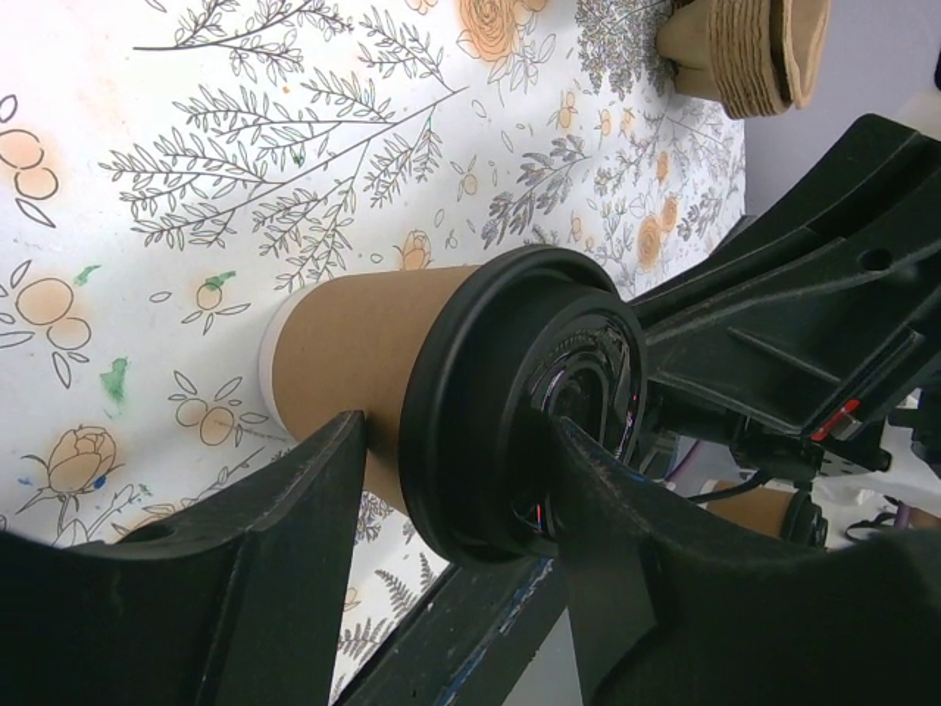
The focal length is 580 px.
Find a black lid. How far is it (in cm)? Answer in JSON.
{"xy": [534, 341], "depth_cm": 12.8}
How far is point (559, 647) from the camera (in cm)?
40.7
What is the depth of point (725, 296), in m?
0.181
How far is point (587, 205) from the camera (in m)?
0.344
